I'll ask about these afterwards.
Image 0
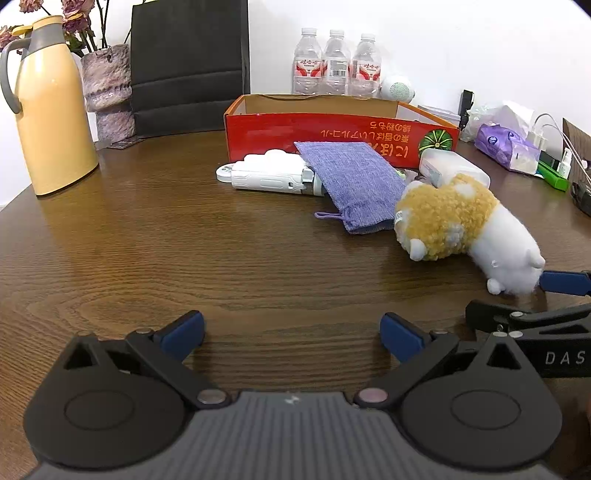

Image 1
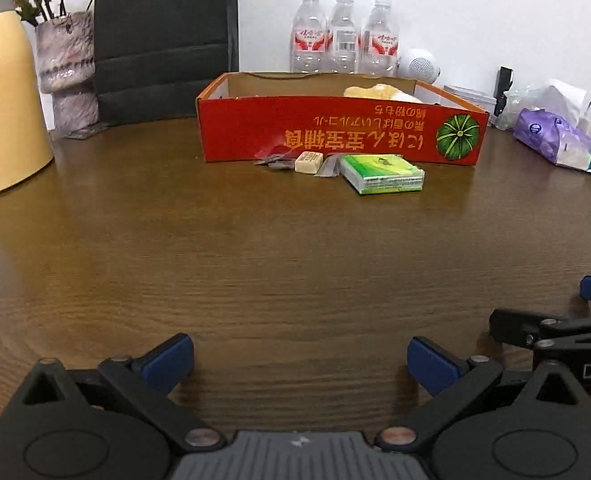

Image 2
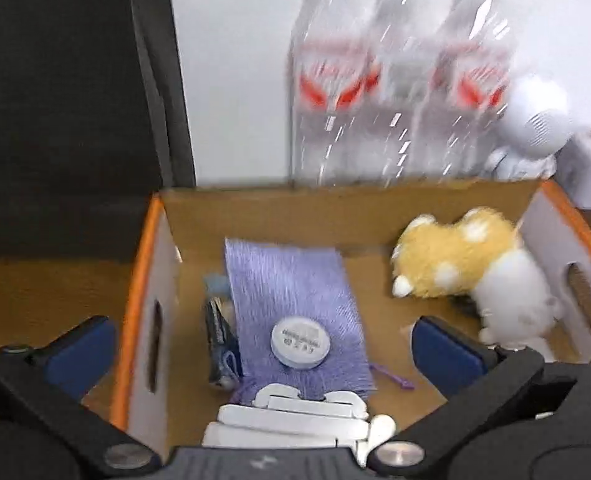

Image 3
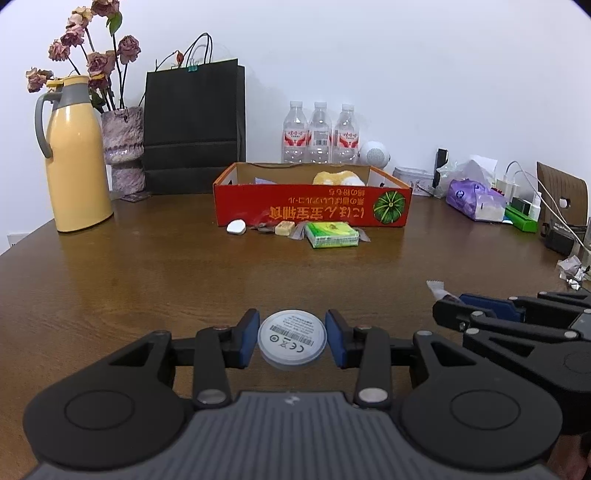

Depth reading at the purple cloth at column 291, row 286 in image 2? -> 14.1 inches
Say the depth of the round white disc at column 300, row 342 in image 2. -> 12.5 inches
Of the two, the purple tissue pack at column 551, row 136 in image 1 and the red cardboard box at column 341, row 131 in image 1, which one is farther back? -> the purple tissue pack
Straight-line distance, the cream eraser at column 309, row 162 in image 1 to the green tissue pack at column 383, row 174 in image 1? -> 3.0 inches
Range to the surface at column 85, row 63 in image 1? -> 18.8 inches
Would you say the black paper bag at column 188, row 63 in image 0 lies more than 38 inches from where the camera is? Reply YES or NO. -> NO
